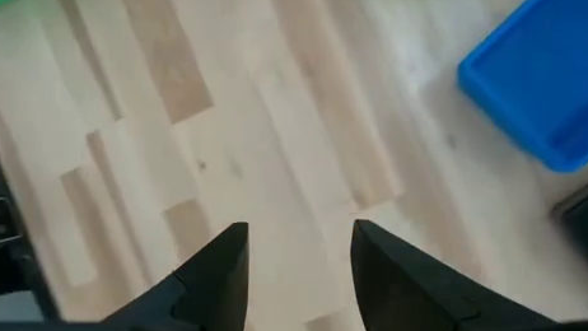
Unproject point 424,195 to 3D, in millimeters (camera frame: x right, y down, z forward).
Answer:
(119, 28, 392)

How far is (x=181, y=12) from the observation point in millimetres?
401

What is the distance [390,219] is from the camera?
394mm

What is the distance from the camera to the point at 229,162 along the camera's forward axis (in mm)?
401

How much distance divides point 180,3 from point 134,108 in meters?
0.114

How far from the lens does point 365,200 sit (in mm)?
395

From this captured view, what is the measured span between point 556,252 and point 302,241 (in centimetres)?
22.7

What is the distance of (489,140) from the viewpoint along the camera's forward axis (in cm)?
38.9

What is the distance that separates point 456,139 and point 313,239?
0.161 m

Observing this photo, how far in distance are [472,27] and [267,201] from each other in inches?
9.73

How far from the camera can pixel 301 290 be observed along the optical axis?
398 mm

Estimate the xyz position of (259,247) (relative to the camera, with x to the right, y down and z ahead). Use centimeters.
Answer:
(-3.5, 8.0, 40.0)

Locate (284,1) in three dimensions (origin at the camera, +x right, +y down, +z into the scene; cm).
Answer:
(-1.0, -15.7, 39.6)

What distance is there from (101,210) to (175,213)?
0.079m

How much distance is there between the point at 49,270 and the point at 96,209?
0.085 meters

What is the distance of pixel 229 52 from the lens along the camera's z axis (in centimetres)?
39.9

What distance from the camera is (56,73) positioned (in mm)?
408

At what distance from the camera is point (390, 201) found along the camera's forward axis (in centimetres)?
39.4
